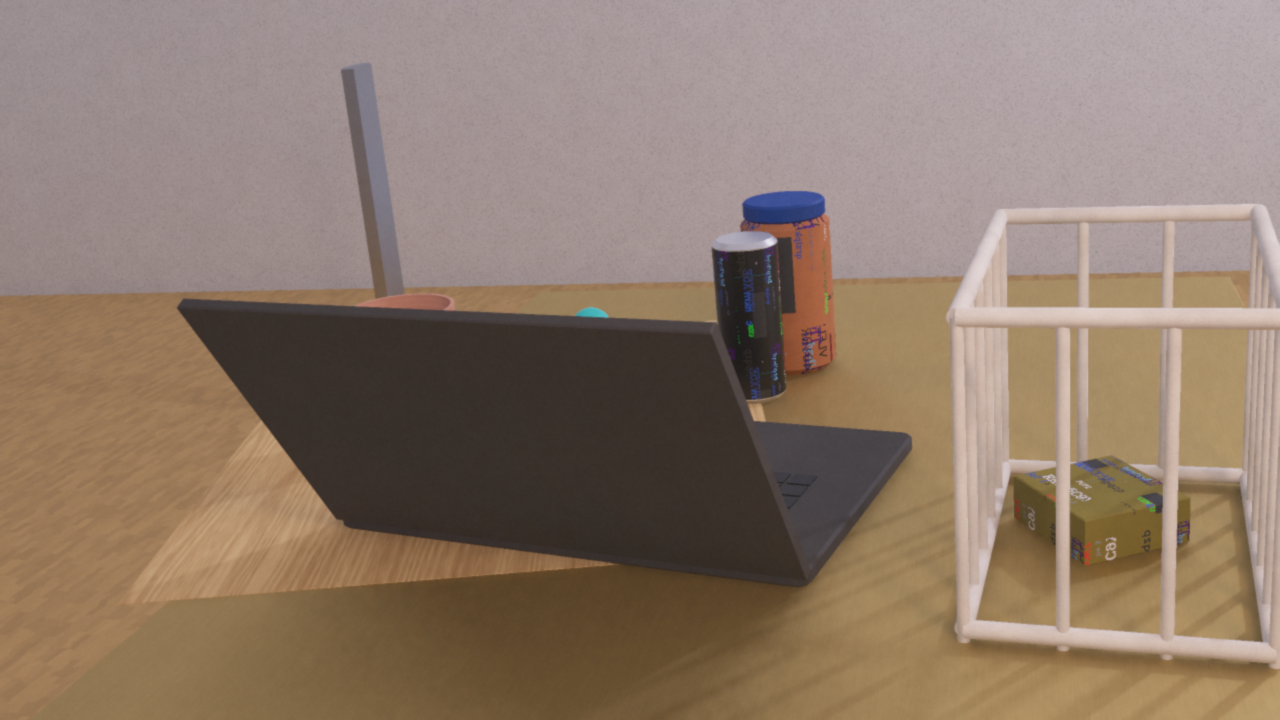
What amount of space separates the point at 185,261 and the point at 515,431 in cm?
434.3

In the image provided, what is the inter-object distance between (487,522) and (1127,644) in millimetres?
395

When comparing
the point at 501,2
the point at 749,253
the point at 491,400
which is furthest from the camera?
the point at 501,2

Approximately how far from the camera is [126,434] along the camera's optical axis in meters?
3.445

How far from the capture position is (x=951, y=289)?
142.1cm

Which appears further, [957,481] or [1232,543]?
[1232,543]

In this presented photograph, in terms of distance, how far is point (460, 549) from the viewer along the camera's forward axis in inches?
36.29

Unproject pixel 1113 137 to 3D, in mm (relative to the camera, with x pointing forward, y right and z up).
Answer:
(3921, 1328, 624)

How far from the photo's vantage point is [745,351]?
44.32 inches

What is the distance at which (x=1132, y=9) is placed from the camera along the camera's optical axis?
380.5cm

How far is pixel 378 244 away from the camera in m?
3.197

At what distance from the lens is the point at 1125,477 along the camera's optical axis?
2.833ft

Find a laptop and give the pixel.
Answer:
[547, 435]

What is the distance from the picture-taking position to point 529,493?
33.56 inches

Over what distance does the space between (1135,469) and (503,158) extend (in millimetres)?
3697

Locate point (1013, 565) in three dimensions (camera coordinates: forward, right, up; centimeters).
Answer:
(82.9, 22.1, -12.2)

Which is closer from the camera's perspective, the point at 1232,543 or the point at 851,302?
the point at 1232,543

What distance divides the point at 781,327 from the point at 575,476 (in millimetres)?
366

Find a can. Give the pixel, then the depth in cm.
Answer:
[751, 311], 111.5 cm
